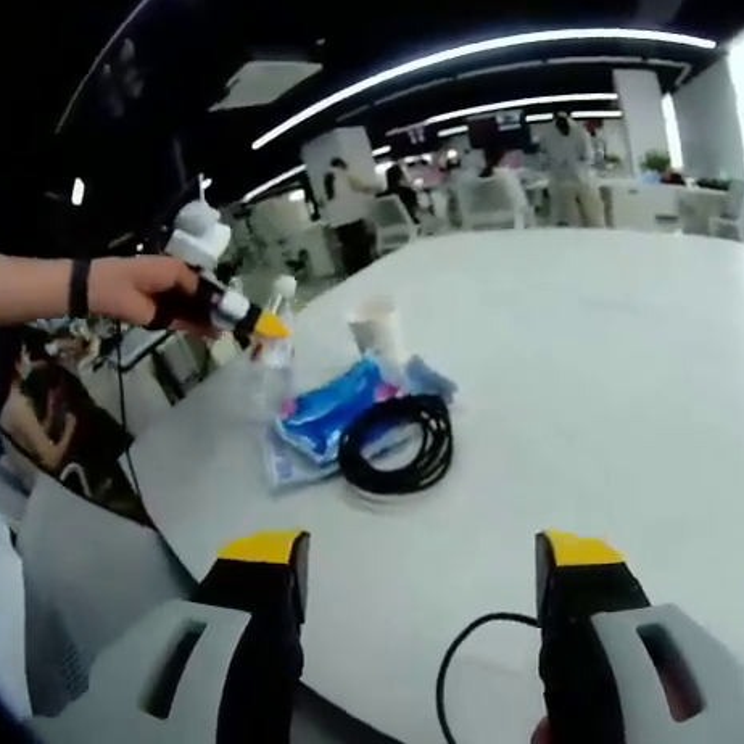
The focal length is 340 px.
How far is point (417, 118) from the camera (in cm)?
433.5
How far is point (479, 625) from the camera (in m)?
0.168
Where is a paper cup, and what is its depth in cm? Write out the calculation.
Position in the image: (374, 324)
Opposite edges: (356, 341), (400, 326)
Size in the image = sqrt((400 - 356)^2 + (341 - 326)^2) = 46 px
True size ≈ 5.8 cm
Distance = focal length * true size / size in the image = 340 * 5.8 / 46 = 42.9 cm
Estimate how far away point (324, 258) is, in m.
3.934
